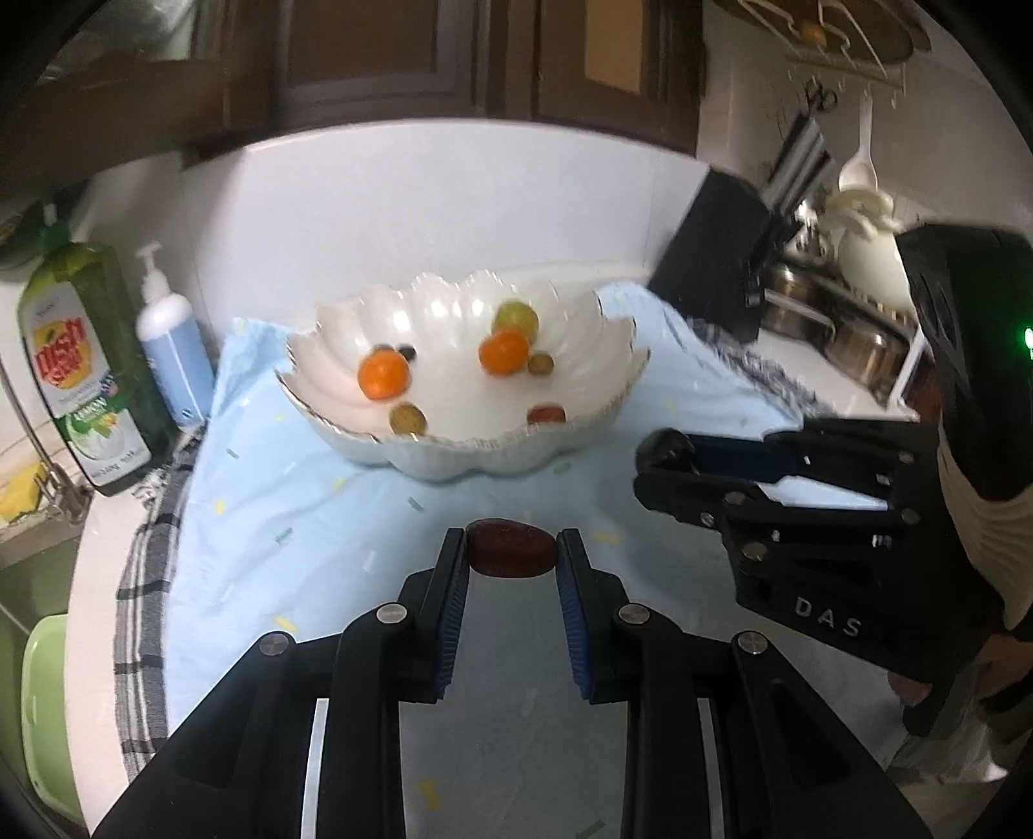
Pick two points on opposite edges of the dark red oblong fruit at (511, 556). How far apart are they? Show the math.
True size: about 1.8 cm
Endpoints: (511, 520), (511, 578)
Apparent size = 578 - 520 = 58 px
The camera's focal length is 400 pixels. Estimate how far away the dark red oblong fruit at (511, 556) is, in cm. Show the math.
Distance from the camera = focal length * true size / apparent size = 400 * 1.8 / 58 = 12.4 cm
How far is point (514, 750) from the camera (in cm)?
13.6
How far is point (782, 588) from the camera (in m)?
0.077
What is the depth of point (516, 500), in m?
0.252
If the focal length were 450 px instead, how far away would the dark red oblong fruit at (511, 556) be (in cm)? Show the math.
Distance from the camera = focal length * true size / apparent size = 450 * 1.8 / 58 = 14.0 cm
